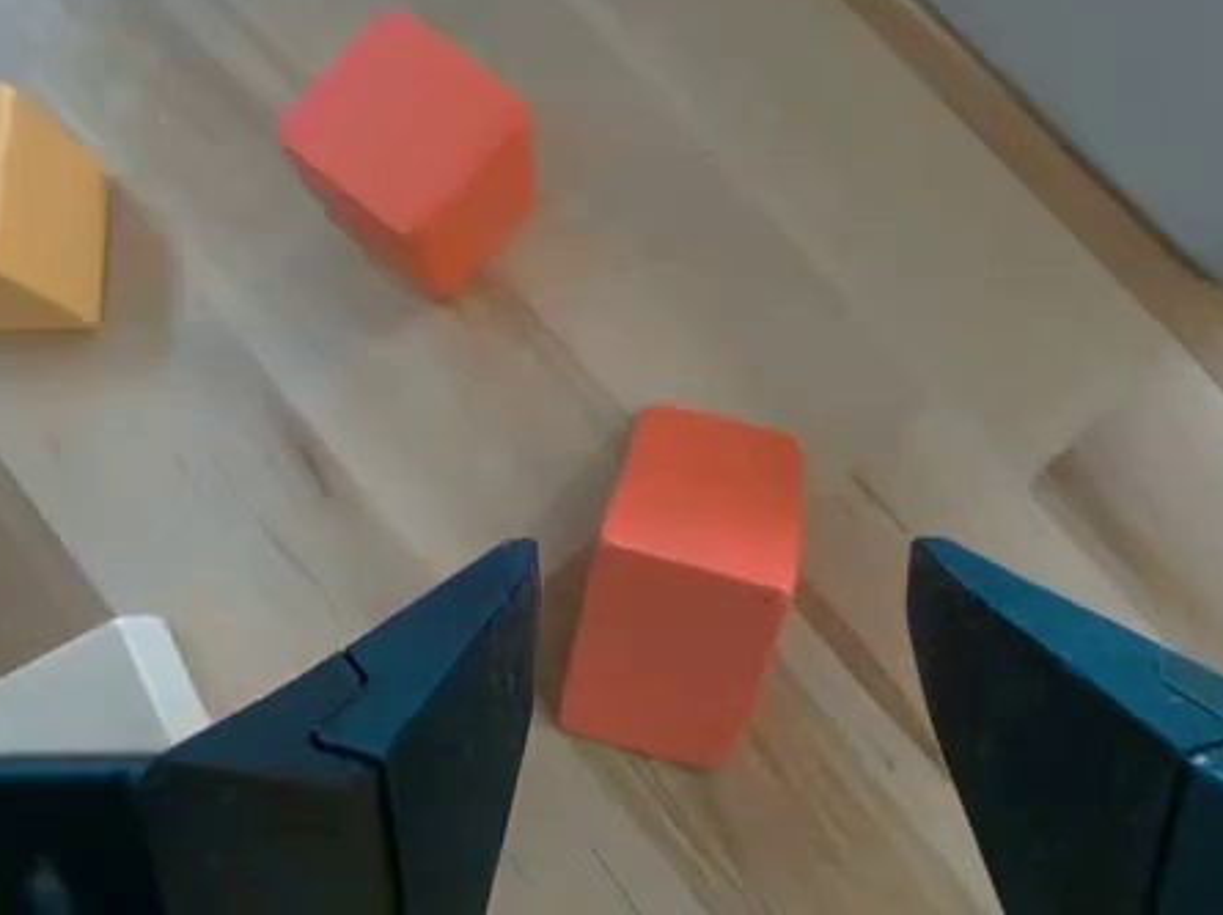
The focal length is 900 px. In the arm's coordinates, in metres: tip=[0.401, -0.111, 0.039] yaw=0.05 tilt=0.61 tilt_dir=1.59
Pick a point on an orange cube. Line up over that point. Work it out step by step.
Orange cube: at (691, 589)
Going straight down, the gripper lands at: (720, 585)
Gap right in the image ≈ -0.005 m
Gap up in the image ≈ -0.001 m
Image right, in the arm's axes = (cos(yaw), sin(yaw)) = (cos(0.05), sin(0.05)) = (0.999, 0.050)
Image up, in the arm's axes = (-sin(yaw), cos(yaw)) = (-0.050, 0.999)
Move = gap right · image right + gap up · image up = -0.005 · (0.999, 0.050) + (-0.001) · (-0.050, 0.999) = (-0.005, -0.001) m
New position = tip + move = (0.401, -0.111) + (-0.005, -0.001) = (0.396, -0.112) m
Distance to move = √((-0.005)² + (-0.001)²) = 0.005 m
Lined up before moving (within 0.02 m)? 0.005 < 0.02, so yes
